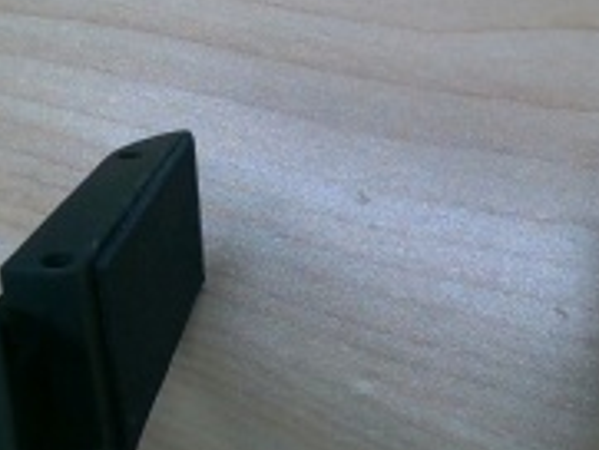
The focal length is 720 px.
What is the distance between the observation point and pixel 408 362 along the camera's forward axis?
10.1cm

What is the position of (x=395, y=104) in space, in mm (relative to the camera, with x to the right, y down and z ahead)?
(16, -20, 117)

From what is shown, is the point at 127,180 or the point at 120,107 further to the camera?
the point at 120,107

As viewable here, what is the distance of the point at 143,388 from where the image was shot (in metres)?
0.076

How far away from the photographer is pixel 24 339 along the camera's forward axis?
0.067 metres

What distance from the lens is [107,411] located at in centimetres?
7.0

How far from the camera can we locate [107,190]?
7.8 centimetres

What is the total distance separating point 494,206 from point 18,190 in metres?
0.074

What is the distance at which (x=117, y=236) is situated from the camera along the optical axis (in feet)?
0.229

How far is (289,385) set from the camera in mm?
101

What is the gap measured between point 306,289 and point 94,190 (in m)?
0.039

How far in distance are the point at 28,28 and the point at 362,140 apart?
63 mm

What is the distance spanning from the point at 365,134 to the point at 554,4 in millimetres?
43

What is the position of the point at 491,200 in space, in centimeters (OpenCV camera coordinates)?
(3.0, -0.4, 10.9)

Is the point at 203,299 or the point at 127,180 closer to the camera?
the point at 127,180

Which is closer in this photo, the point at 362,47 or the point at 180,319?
the point at 180,319

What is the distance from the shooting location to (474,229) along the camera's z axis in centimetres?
10.8

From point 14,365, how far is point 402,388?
2.06 inches

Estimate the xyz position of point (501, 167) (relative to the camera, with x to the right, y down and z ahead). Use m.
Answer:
(0.032, -0.009, 0.111)

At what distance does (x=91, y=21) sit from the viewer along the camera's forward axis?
0.128m

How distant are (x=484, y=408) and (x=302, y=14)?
72 mm
